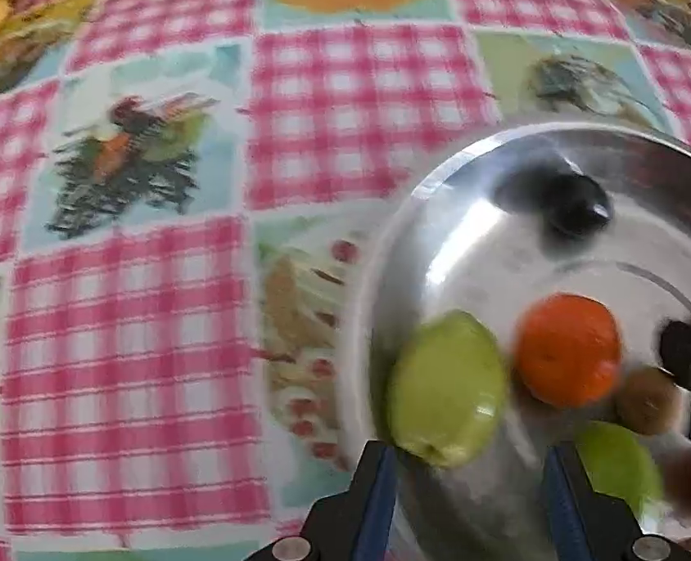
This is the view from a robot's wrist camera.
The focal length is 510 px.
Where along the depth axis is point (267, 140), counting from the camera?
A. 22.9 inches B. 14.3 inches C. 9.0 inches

C

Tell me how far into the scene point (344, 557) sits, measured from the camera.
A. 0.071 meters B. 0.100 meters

A

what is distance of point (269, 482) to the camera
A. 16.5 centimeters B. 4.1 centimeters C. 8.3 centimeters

A

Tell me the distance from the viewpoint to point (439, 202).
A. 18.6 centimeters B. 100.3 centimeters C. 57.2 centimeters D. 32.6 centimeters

A

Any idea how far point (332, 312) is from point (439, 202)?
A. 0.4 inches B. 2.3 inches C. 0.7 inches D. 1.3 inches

B

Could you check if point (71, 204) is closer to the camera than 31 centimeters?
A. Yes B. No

A

